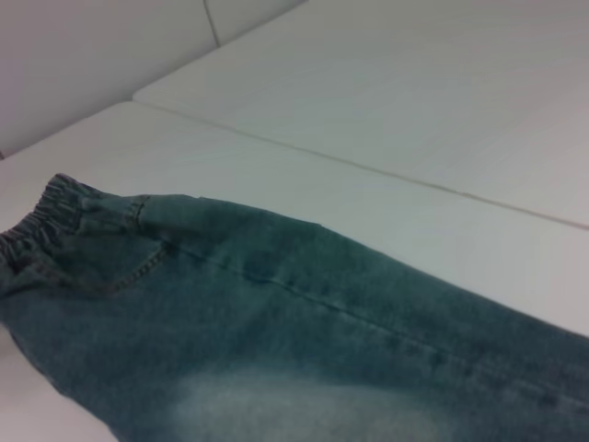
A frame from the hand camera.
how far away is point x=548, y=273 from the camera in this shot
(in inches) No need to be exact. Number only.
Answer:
15
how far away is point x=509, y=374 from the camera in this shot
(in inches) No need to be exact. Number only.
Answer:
12
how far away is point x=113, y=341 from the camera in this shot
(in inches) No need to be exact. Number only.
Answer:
16
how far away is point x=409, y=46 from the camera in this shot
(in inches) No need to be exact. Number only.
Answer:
30
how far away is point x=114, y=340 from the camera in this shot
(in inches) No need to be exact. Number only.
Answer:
16
